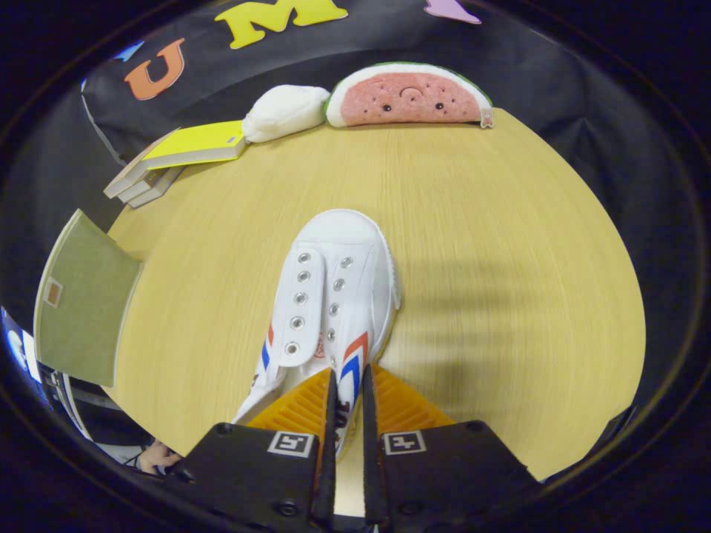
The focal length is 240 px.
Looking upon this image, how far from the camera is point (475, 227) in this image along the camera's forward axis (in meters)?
0.208

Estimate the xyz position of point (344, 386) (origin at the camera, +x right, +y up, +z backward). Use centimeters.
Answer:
(-0.6, -7.6, -11.8)

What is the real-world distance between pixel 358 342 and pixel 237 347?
128 mm

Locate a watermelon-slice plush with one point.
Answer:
(407,96)

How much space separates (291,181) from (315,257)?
21.6cm

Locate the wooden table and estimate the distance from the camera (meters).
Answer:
(500, 223), 0.204 meters

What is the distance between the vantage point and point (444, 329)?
0.529ft

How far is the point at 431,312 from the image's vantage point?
171mm

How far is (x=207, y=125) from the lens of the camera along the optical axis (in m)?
0.427

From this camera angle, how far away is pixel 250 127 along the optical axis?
368 millimetres

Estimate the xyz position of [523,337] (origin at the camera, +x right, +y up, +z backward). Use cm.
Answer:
(12.9, -6.0, -14.0)

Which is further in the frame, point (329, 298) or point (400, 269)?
point (400, 269)

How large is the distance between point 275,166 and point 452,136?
30.4 centimetres

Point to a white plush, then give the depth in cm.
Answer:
(285, 111), 34.0 cm

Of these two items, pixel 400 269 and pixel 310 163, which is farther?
pixel 310 163

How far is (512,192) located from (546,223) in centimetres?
6.1

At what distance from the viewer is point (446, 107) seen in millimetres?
287

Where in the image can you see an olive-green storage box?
(84, 300)

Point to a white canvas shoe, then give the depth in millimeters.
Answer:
[333, 296], 149 millimeters

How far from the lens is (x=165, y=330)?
0.215m

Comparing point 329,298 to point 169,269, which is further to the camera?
point 169,269

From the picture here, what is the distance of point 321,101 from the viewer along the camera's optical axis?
34.8cm
